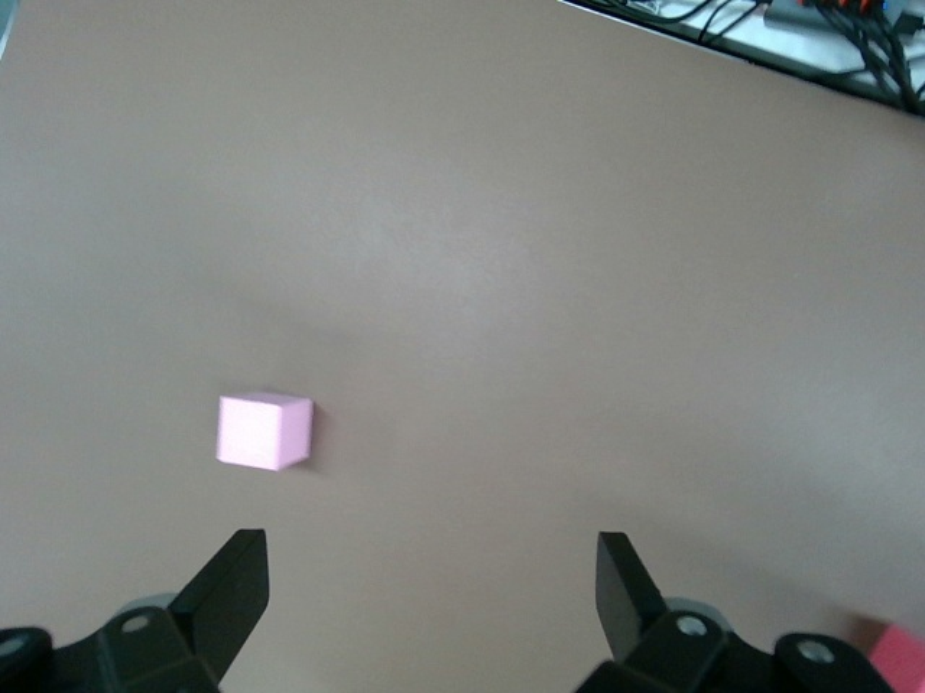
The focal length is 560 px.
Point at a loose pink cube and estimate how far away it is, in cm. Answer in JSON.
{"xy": [262, 429], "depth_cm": 51.2}
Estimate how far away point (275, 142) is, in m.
0.573
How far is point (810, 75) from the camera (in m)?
0.468
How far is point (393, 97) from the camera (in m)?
0.546
